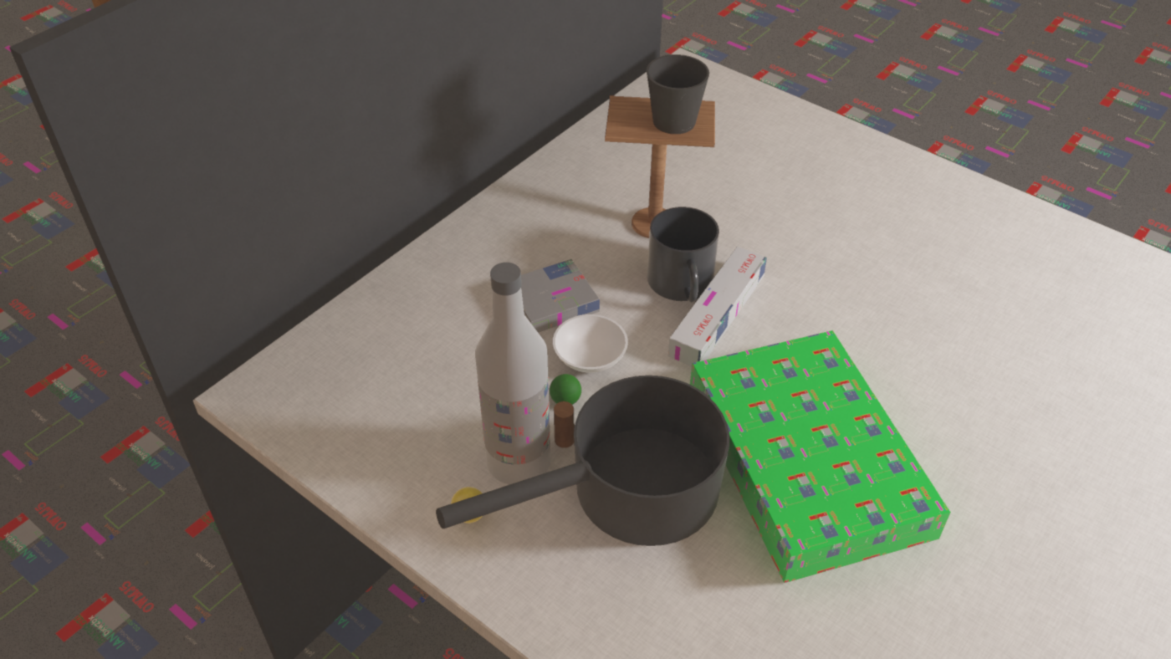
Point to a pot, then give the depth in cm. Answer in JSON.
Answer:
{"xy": [635, 457], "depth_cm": 127.7}

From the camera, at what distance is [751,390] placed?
1.282 meters

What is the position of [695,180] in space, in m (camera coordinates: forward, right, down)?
(1.642, 0.166, -0.226)

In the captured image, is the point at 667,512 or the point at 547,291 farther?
the point at 547,291

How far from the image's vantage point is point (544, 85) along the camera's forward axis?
1.714 metres

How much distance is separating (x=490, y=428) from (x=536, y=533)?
0.129 metres

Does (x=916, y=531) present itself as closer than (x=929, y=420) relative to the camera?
Yes

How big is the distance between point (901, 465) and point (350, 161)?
795 mm

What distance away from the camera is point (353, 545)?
74.83 inches

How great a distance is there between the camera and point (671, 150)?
1694mm

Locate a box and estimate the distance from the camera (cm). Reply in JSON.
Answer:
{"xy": [556, 295], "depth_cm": 143.4}

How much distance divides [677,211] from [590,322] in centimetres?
19.9

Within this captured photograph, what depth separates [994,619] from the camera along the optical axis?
1137 millimetres

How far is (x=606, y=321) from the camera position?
4.592ft

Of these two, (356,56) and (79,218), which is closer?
(356,56)

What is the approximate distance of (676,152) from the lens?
1.690m

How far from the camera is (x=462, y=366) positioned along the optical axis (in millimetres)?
1380

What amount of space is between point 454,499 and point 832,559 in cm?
41.4

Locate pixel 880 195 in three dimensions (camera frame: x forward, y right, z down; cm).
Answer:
(161.9, 43.9, -20.0)
